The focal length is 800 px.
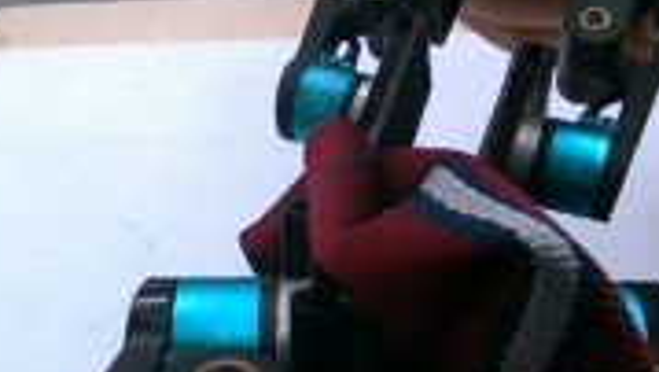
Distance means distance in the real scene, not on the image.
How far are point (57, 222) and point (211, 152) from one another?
0.315ft

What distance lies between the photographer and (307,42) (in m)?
0.153

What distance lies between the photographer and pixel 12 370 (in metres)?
0.354

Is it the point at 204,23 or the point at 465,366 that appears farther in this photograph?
the point at 204,23

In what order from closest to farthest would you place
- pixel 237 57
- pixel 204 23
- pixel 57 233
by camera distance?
pixel 57 233 → pixel 237 57 → pixel 204 23

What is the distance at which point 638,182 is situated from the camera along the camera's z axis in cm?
40.8

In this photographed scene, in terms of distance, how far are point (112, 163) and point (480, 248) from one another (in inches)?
16.69

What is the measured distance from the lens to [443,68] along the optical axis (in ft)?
1.688

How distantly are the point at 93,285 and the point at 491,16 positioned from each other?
0.256 m

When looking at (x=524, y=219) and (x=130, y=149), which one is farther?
(x=130, y=149)

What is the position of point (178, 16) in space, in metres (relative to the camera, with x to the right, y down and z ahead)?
(-0.118, -0.132, 0.626)

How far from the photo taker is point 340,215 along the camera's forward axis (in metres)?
0.086

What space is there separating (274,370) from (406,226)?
19 millimetres

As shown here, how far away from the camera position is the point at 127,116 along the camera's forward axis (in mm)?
511

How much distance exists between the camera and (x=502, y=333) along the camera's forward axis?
0.240ft

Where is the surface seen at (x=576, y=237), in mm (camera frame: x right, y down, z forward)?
(118, 25, 385)

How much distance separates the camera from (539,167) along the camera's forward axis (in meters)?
0.132

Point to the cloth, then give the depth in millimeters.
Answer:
[450,263], 74 millimeters
